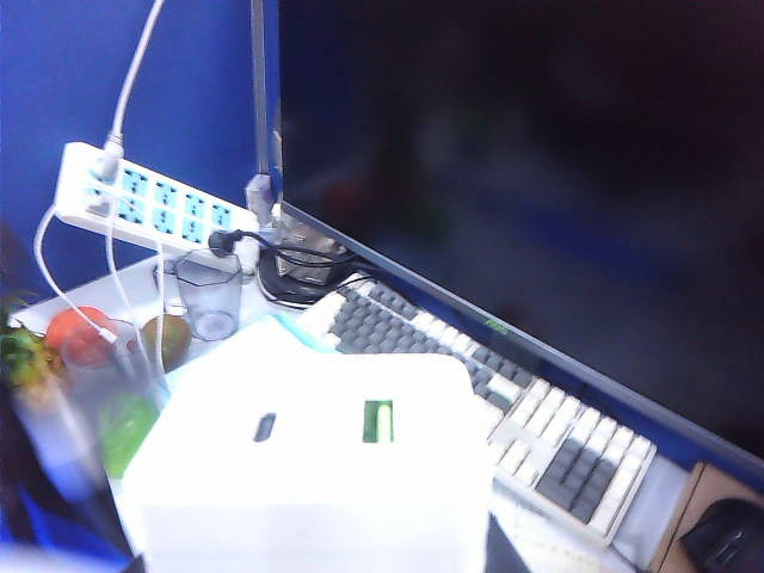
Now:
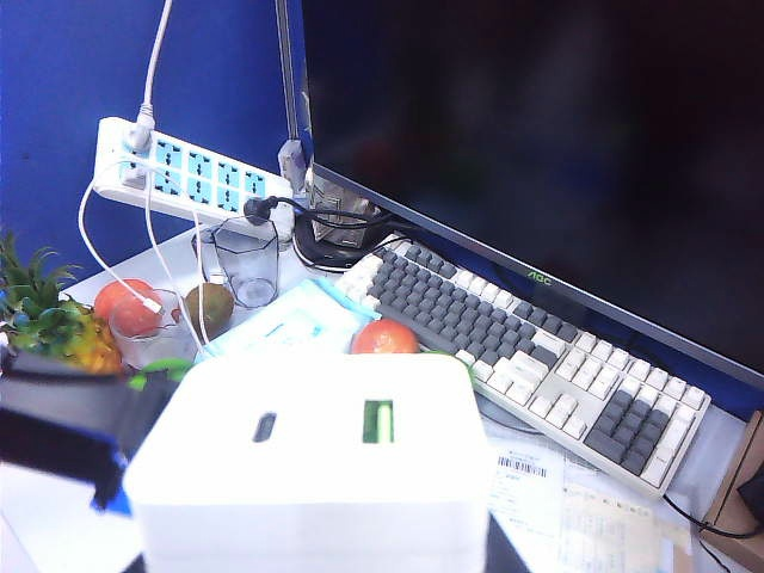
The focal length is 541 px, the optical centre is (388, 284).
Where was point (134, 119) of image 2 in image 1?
[101, 146]
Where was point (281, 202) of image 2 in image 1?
[246, 236]
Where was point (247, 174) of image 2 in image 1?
[214, 207]
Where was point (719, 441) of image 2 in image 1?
[663, 490]
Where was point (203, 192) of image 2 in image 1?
[168, 222]
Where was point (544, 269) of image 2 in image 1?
[501, 316]
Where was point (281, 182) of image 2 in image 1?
[247, 215]
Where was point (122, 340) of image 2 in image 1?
[73, 370]
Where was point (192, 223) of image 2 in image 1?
[154, 252]
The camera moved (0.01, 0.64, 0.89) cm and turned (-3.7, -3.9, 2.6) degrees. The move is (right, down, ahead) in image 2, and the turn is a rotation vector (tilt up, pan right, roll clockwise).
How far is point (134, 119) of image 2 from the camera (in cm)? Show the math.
In image 1: (101, 146)
Lens distortion: small
Corrected for the turn = (101, 146) rotated by (3.7, 3.9, -2.6) degrees = (136, 126)
Shift in y = 126 - 119 = 7 px, too small to triangulate
Estimated depth ≈ 69.5 cm
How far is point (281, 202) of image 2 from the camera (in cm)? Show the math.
In image 1: (246, 236)
Lens distortion: small
Corrected for the turn = (246, 236) rotated by (3.7, 3.9, -2.6) degrees = (281, 207)
Shift in y = 207 - 202 = 5 px, too small to triangulate
Estimated depth ≈ 79.7 cm
